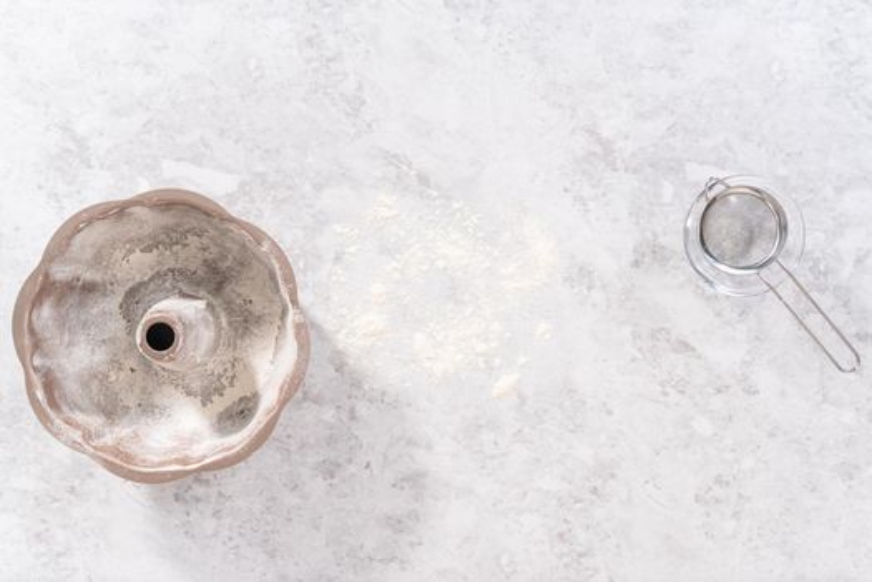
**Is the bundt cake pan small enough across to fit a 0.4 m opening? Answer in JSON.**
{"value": true}

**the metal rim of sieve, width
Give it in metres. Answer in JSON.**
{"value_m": 0.08}

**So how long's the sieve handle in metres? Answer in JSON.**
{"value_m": 0.12}

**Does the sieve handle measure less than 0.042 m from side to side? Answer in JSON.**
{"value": true}

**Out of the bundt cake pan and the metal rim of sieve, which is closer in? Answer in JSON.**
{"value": "bundt cake pan"}

